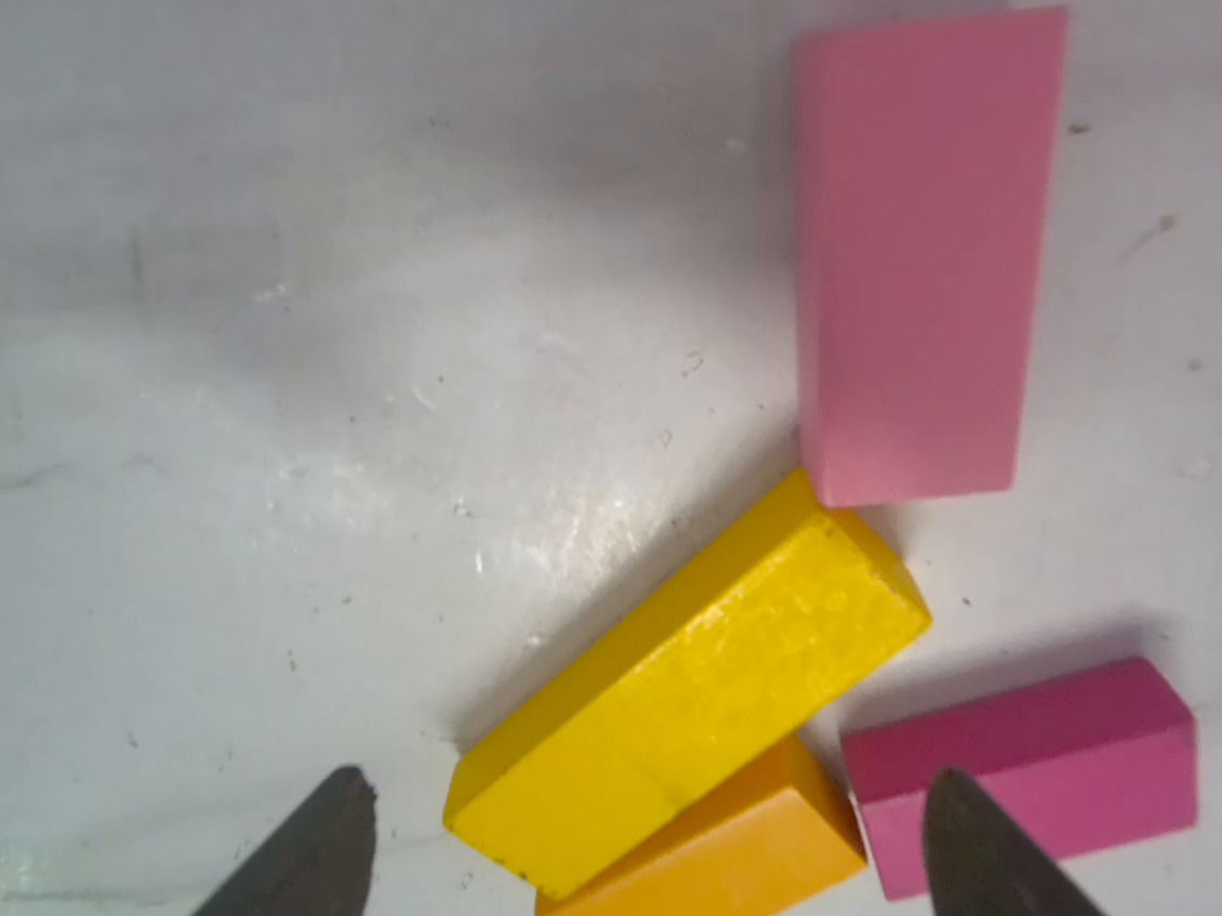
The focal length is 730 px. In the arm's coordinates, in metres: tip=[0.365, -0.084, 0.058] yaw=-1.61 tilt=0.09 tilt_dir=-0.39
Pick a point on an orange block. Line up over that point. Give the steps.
Orange block: at (765, 841)
Going straight down, the gripper lands at: (654, 669)
Gap right in the image ≈ 0.021 m
Gap up in the image ≈ -0.038 m
Image right, in the arm's axes = (cos(yaw), sin(yaw)) = (cos(-1.61), sin(-1.61)) = (-0.039, -0.999)
Image up, in the arm's axes = (-sin(yaw), cos(yaw)) = (0.999, -0.039)
Move = gap right × image right + gap up × image up = 0.021 × (-0.039, -0.999) + (-0.038) × (0.999, -0.039) = (-0.039, -0.019) m
New position = tip + move = (0.365, -0.084) + (-0.039, -0.019) = (0.326, -0.103) m
Length of the move = √((-0.039)² + (-0.019)²) = 0.043 m
Lined up already (within 0.02 m)? 0.043 ≥ 0.02, so no
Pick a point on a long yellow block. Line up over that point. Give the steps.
Long yellow block: at (794, 602)
Going straight down, the gripper lands at: (654, 669)
Gap right in the image ≈ 0.022 m
Gap up in the image ≈ 0.013 m
Image right, in the arm's axes = (cos(yaw), sin(yaw)) = (cos(-1.61), sin(-1.61)) = (-0.039, -0.999)
Image up, in the arm's axes = (-sin(yaw), cos(yaw)) = (0.999, -0.039)
Move = gap right × image right + gap up × image up = 0.022 × (-0.039, -0.999) + 0.013 × (0.999, -0.039) = (0.012, -0.022) m
New position = tip + move = (0.365, -0.084) + (0.012, -0.022) = (0.377, -0.106) m
Length of the move = √(0.012² + (-0.022)²) = 0.025 m
Lined up already (within 0.02 m)? 0.025 ≥ 0.02, so no
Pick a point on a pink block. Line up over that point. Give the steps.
Pink block: at (924, 102)
Going straight down, the gripper lands at: (654, 669)
Gap right in the image ≈ 0.032 m
Gap up in the image ≈ 0.080 m
Image right, in the arm's axes = (cos(yaw), sin(yaw)) = (cos(-1.61), sin(-1.61)) = (-0.039, -0.999)
Image up, in the arm's axes = (-sin(yaw), cos(yaw)) = (0.999, -0.039)
Move = gap right × image right + gap up × image up = 0.032 × (-0.039, -0.999) + 0.080 × (0.999, -0.039) = (0.079, -0.035) m
New position = tip + move = (0.365, -0.084) + (0.079, -0.035) = (0.444, -0.119) m
Length of the move = √(0.079² + (-0.035)²) = 0.086 m
Lined up already (within 0.02 m)? 0.086 ≥ 0.02, so no
